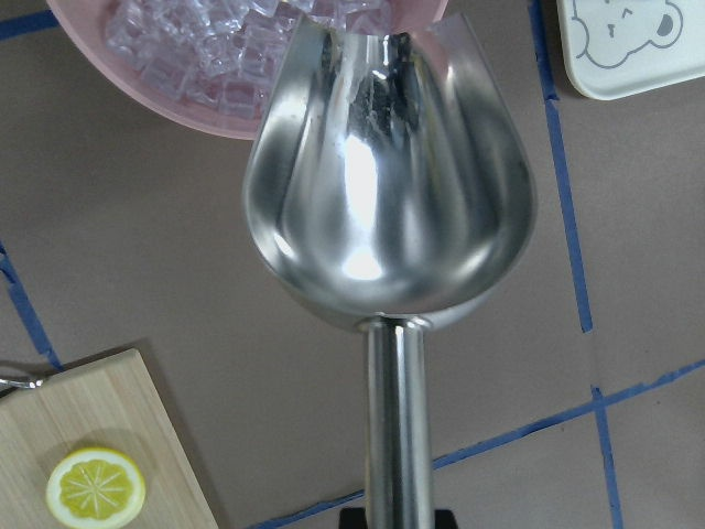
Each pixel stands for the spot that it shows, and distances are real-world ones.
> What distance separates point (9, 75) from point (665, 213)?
Measured in 3D, the distance from point (9, 75) to point (665, 213) is 48.4 cm.
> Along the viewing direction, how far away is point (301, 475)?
The camera's distance to point (301, 475) comes out to 41.2 cm.
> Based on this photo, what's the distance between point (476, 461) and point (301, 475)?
distance from point (476, 461) to point (301, 475) is roughly 15.1 cm
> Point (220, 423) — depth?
The estimated depth of point (220, 423) from the camera is 38.9 cm.
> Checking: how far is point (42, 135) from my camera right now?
The estimated depth of point (42, 135) from the camera is 32.0 cm.
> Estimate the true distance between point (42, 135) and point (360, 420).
distance from point (42, 135) to point (360, 420) is roughly 30.3 cm
